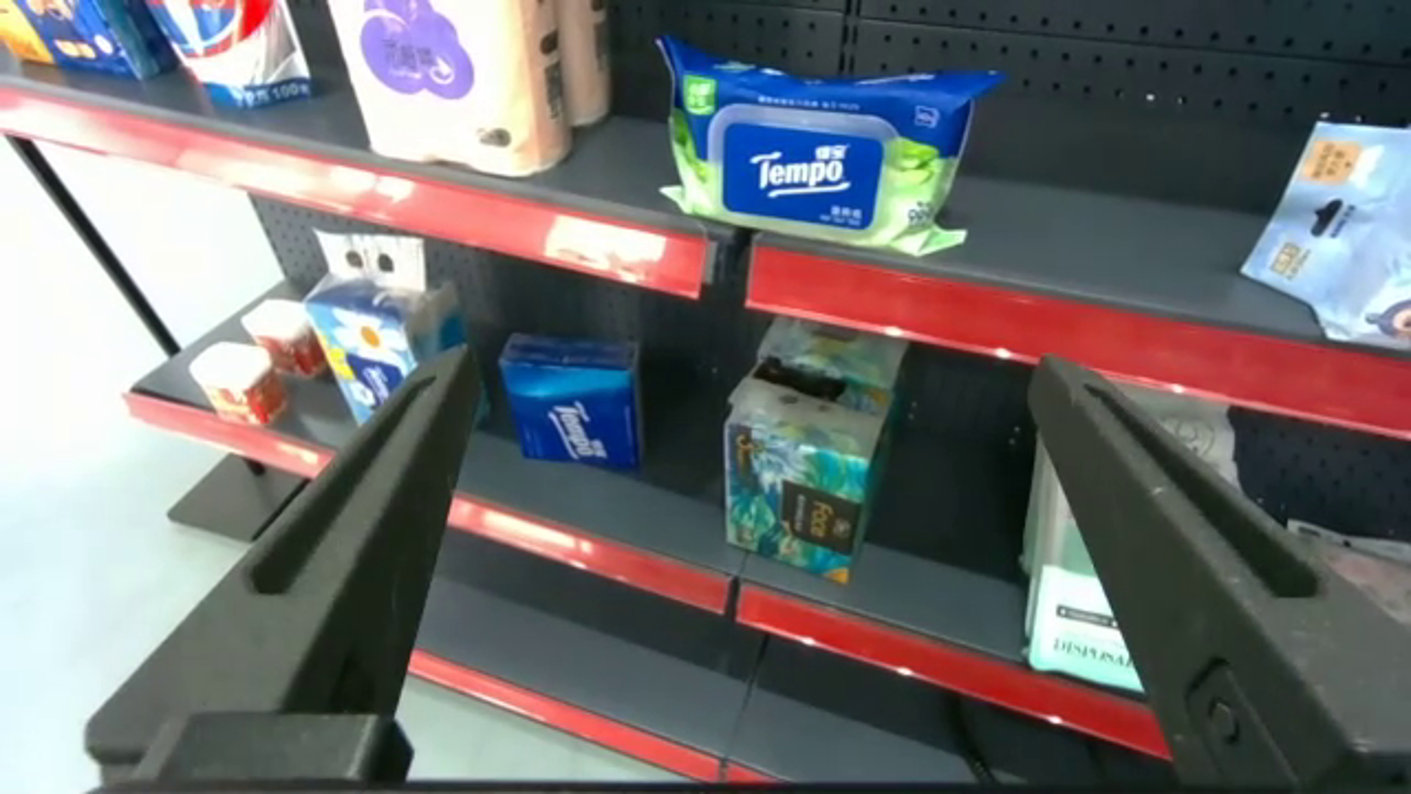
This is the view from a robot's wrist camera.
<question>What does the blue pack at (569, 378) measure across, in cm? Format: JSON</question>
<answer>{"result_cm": 14.3}</answer>
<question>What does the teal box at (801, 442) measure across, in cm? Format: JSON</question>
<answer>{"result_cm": 13.3}</answer>
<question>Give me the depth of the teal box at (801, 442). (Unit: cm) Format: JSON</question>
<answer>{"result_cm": 62.4}</answer>
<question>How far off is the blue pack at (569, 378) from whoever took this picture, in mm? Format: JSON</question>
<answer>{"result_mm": 781}</answer>
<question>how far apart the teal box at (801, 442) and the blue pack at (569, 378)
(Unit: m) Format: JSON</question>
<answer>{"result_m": 0.282}</answer>
